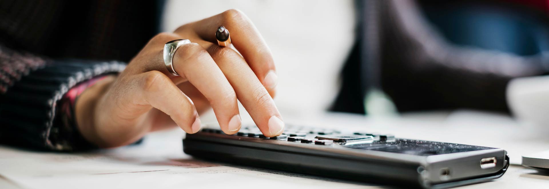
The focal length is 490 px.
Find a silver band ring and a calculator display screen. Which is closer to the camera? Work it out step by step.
Silver band ring: pixel (171, 53), depth ≈ 30.9 cm
Calculator display screen: pixel (419, 147), depth ≈ 24.9 cm
Compare the depths: 24.9 < 30.9
Answer: calculator display screen
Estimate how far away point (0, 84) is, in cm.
41.7
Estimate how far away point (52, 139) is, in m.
0.367
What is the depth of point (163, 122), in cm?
41.4
